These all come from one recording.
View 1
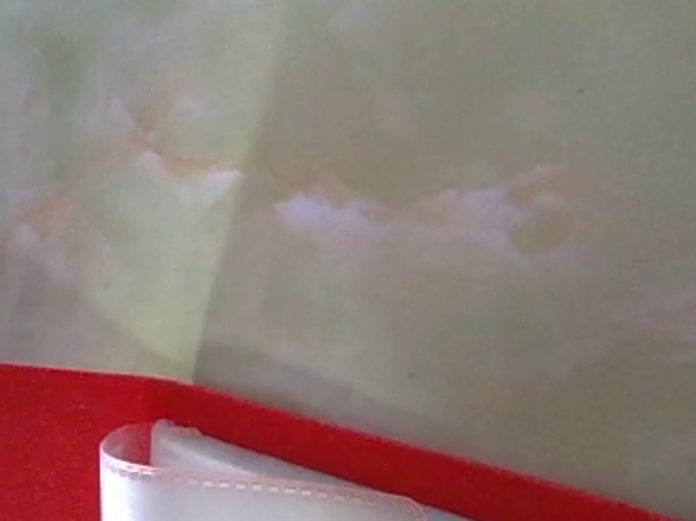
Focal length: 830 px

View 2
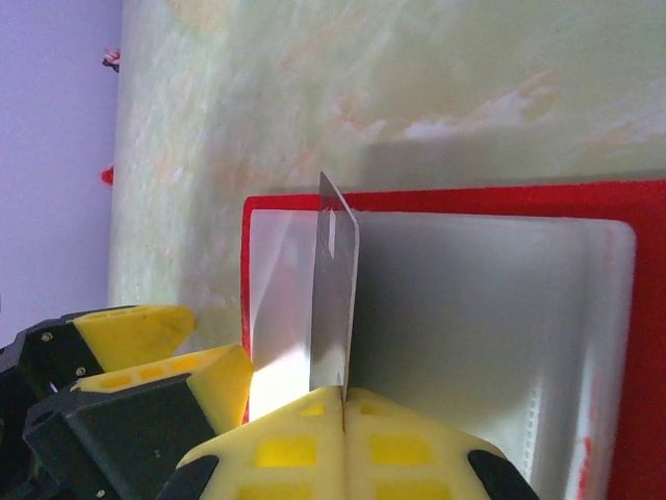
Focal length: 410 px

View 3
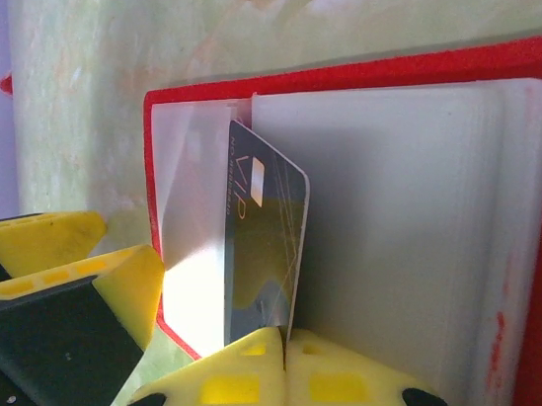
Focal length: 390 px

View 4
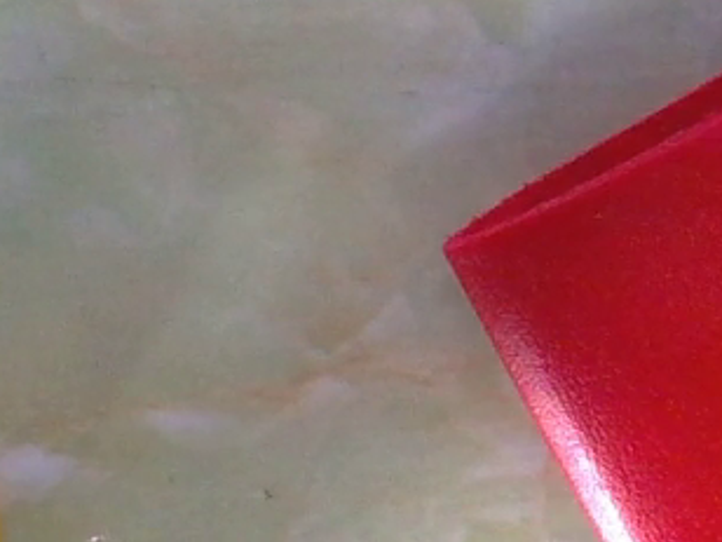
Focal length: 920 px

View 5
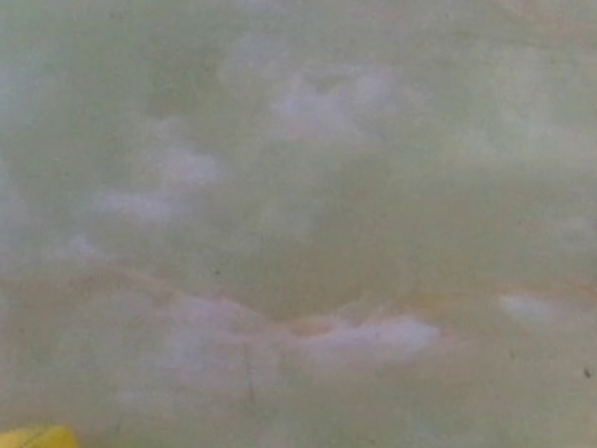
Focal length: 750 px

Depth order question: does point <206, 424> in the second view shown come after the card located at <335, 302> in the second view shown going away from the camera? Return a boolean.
true
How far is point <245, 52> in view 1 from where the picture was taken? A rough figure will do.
Depth: 12 centimetres.
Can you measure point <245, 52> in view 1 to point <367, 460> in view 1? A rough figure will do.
Just about 6 centimetres.
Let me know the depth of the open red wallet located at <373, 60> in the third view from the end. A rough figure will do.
Roughly 9 centimetres from the viewpoint.
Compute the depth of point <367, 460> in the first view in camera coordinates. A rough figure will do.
Maybe 10 centimetres.
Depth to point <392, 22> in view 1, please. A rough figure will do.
Point <392, 22> in view 1 sits about 10 centimetres away.
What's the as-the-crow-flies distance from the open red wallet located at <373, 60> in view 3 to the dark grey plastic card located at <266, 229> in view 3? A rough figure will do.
5 centimetres
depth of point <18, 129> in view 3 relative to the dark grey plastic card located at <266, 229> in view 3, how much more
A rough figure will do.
Point <18, 129> in view 3 is 37 centimetres farther back.
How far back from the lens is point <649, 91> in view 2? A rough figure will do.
It's about 7 centimetres away.
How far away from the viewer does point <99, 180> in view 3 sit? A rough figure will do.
Roughly 24 centimetres.
